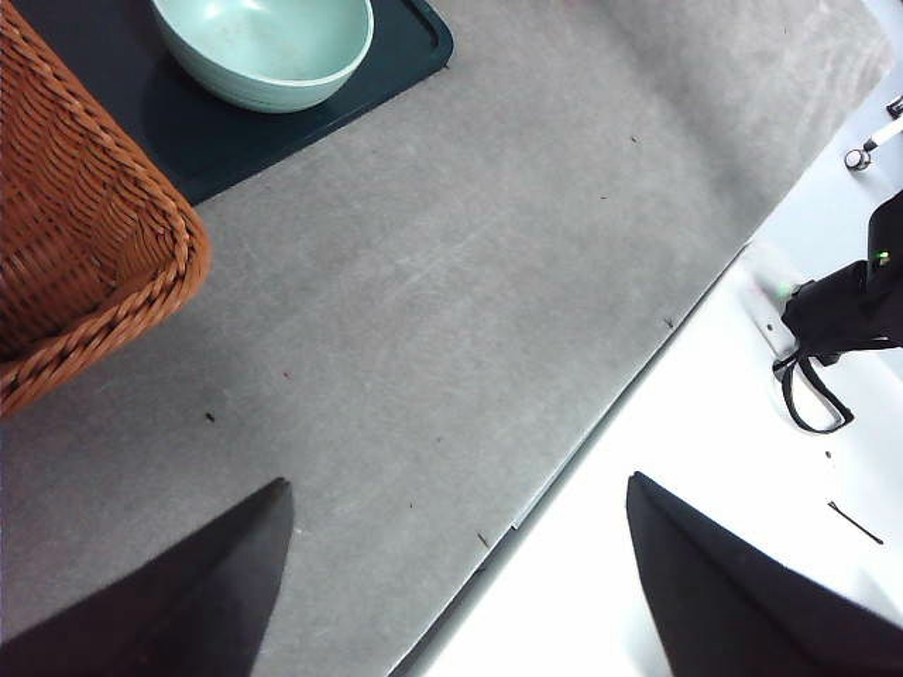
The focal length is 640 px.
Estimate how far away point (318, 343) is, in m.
0.355
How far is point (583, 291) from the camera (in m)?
0.449
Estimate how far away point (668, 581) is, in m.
0.102
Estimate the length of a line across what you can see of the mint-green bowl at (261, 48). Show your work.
Real size ≈ 10.0 cm
Opposite edges: (175, 57), (364, 57)
Size in the image = 364 - 175 = 189 px
